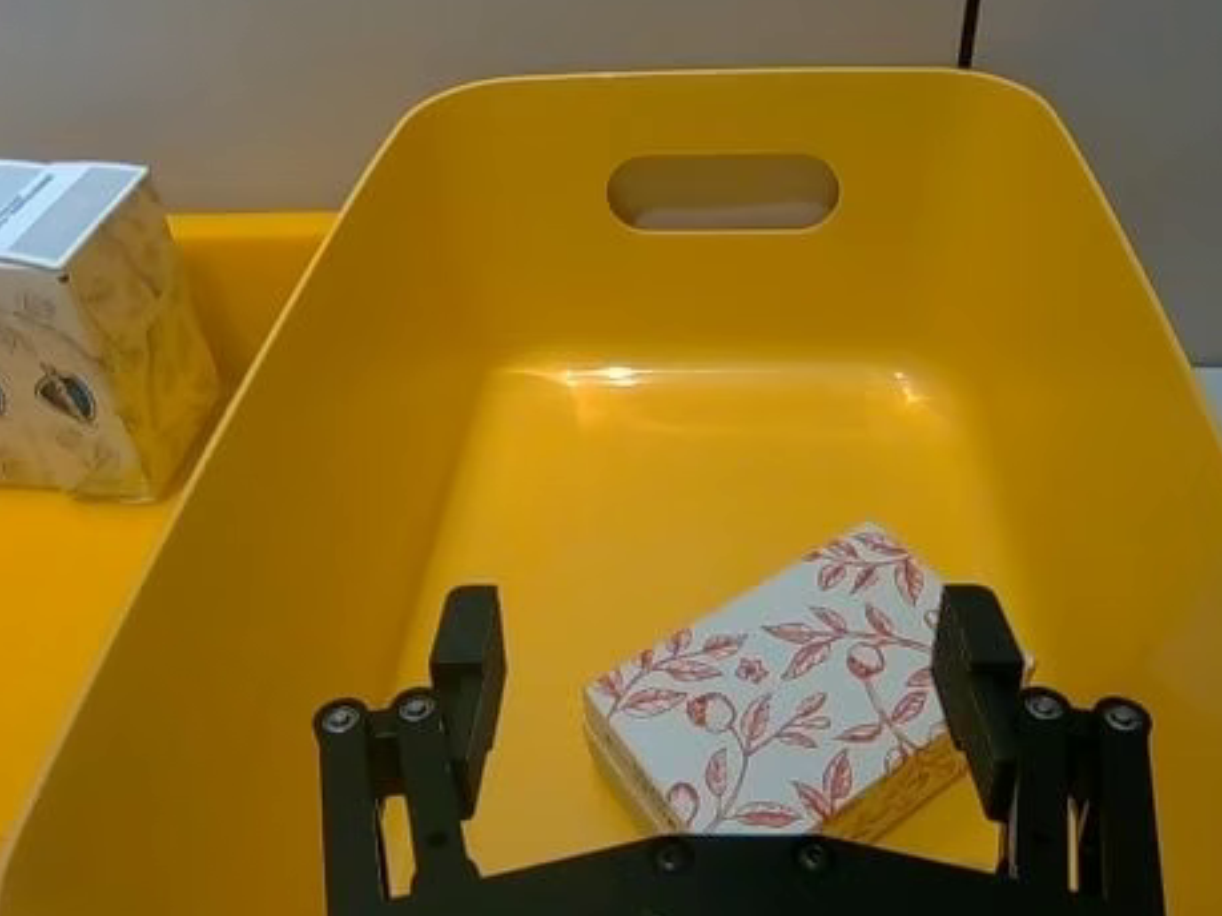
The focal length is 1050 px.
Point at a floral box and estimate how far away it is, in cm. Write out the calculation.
Location: (786, 690)
Edges: (730, 601), (849, 809)
Size in the image = sqrt((849 - 730)**2 + (809 - 601)**2) = 240 px
Actual size ~ 6.2 cm
Depth = focal length * actual size / size in the image = 1050 * 6.2 / 240 = 27.1 cm
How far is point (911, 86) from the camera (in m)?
0.34
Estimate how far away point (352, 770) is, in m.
0.14
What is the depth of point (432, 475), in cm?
34.7
